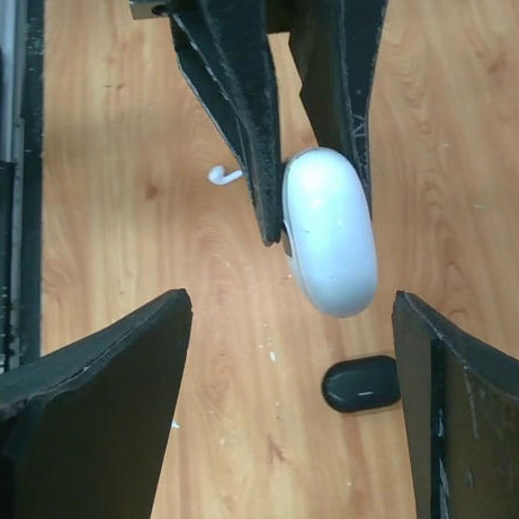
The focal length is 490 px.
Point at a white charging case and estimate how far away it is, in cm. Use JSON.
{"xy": [329, 236], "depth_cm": 13.5}
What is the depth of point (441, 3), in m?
0.485
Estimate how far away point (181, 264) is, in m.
0.444
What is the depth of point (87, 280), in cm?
45.2
